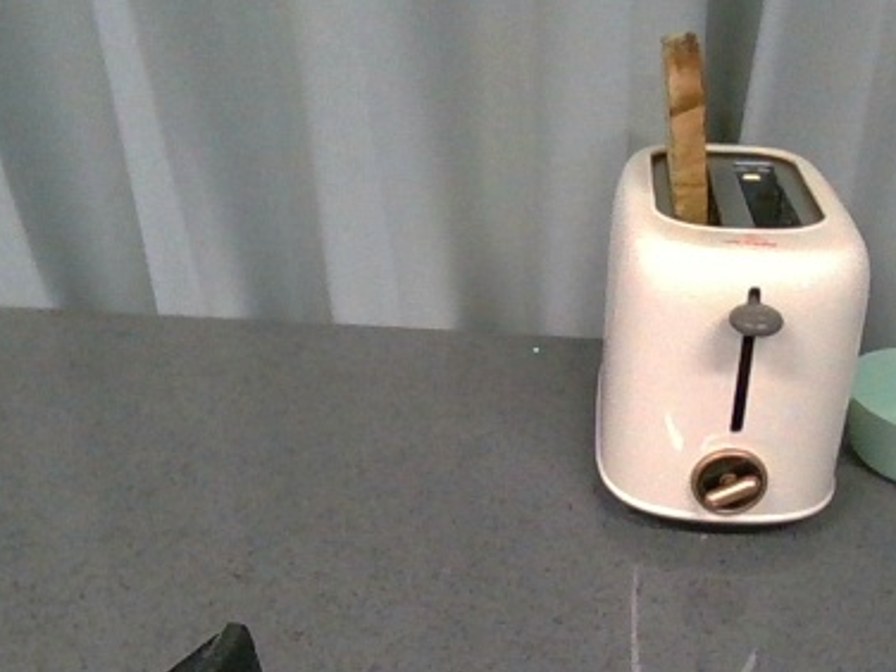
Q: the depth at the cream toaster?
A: 440 mm
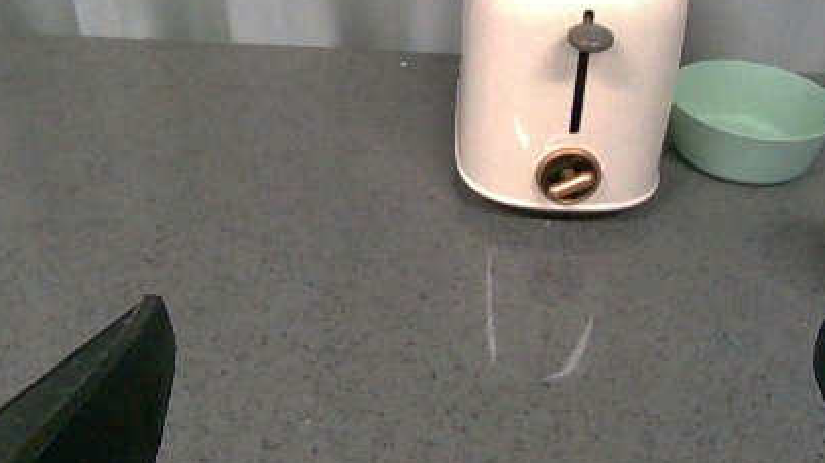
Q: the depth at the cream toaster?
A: 438 mm
